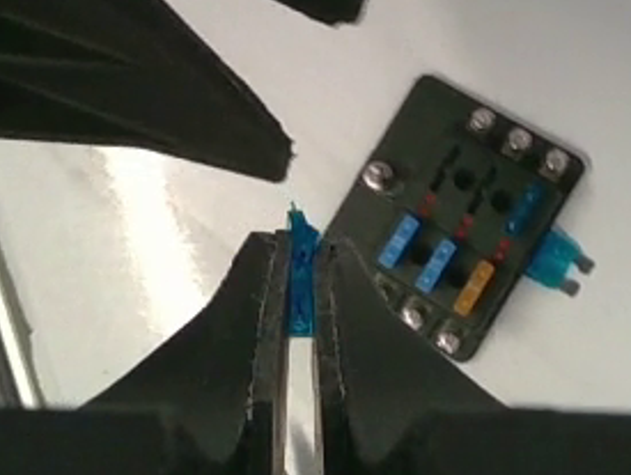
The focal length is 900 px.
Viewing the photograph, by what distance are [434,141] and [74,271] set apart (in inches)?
6.29

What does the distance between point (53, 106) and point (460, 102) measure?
0.180 meters

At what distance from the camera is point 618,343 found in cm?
31.2

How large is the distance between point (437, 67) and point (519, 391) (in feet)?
0.396

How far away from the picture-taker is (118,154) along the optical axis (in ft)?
1.229

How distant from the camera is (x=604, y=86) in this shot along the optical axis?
12.46 inches

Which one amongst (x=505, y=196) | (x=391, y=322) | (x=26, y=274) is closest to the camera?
(x=391, y=322)

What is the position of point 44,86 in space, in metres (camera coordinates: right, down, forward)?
(-0.055, -0.031, 0.180)

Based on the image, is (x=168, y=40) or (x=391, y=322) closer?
(x=391, y=322)

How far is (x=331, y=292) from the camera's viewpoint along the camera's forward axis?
11.5 centimetres

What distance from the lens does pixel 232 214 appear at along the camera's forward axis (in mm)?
357

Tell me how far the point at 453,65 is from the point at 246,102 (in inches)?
6.98

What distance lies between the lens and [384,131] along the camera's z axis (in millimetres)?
337

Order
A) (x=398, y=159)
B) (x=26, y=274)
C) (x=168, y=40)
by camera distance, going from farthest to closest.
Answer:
(x=26, y=274)
(x=398, y=159)
(x=168, y=40)

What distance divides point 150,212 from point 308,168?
6.9 cm

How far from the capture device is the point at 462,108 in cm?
32.7

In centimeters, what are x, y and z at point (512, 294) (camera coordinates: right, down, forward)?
(7.0, 2.0, 32.3)

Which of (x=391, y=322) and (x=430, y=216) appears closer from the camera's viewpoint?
(x=391, y=322)

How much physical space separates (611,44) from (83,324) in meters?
0.234

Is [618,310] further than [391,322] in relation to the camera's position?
Yes

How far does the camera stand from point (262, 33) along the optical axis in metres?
0.357

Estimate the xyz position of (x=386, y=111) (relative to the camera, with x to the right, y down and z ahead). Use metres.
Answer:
(0.027, -0.048, 0.340)

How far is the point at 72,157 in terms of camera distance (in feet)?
1.252
